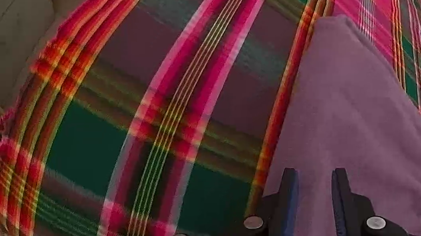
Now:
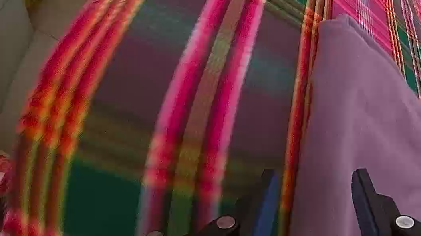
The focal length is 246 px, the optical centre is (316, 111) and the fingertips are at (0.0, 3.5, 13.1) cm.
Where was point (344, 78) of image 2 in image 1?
[332, 71]
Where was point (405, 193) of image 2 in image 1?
[388, 196]
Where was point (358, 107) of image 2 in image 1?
[345, 102]
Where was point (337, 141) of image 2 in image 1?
[318, 131]
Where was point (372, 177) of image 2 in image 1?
[350, 176]
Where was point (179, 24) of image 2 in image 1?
[183, 6]
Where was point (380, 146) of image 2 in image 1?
[366, 144]
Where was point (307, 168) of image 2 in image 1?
[284, 151]
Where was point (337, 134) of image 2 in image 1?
[319, 124]
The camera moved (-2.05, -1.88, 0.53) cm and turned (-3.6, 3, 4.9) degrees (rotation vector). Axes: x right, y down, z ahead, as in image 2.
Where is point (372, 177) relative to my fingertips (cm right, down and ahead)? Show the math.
In image 1: (350, 176)
Lens distortion: small
Corrected for the turn = (350, 176) rotated by (3.6, -3, -4.9) degrees = (341, 157)
Shift in x = 341 − 372 = -31 px
Pixels from centre = 341 − 316 = 25 px
Depth = (focal length × move right − pixels from centre × move ahead) ÷ shift = (246 × (-2.05) − 25 × 0.53) ÷ (-31) = (-504.3 − 13.25) ÷ (-31) = -517.55 ÷ (-31) = 16.7 cm
Right of the camera ≈ 4.0 cm
Down from the camera ≈ 4.7 cm
From the fingertips = (right, down, depth) − fingertips = (4.0, 4.7, 16.7) − (0.0, 3.5, 13.1) = (4.0, 1.2, 3.6) cm
Between the fingers? no
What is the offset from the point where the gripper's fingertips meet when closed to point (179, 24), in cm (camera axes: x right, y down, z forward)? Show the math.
In image 1: (183, 6)
Lens distortion: too large to triangulate
Depth ≈ 11.6 cm
Right of the camera ≈ -7.6 cm
Down from the camera ≈ -4.9 cm
From the fingertips = (right, down, depth) − fingertips = (-7.6, -4.9, 11.6) − (0.0, 3.5, 13.1) = (-7.6, -8.4, -1.5) cm
Between the fingers? no
